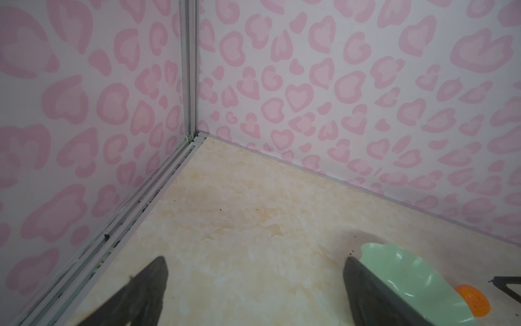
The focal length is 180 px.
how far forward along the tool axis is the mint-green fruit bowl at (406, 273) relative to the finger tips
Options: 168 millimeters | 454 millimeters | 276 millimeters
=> 168 millimeters
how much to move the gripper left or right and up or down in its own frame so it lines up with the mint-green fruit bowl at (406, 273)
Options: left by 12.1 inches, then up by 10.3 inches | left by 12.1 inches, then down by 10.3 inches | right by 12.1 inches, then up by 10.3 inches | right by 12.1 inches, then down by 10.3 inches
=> right by 12.1 inches, then down by 10.3 inches
